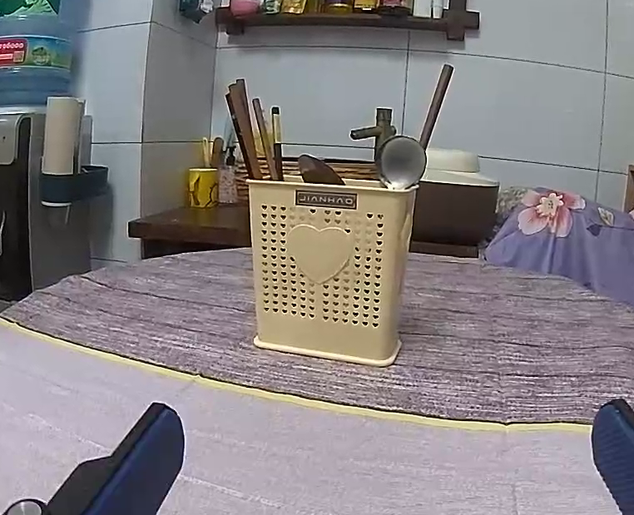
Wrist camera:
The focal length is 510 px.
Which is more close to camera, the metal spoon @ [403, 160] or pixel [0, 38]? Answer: The metal spoon @ [403, 160]
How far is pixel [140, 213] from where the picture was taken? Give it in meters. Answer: About 1.223 m
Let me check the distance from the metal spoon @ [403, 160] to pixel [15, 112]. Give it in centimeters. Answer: About 98.2 cm
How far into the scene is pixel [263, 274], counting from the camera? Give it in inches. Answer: About 18.1 in
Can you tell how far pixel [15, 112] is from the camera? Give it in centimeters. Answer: About 99.4 cm
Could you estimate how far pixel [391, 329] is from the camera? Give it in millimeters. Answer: About 441 mm
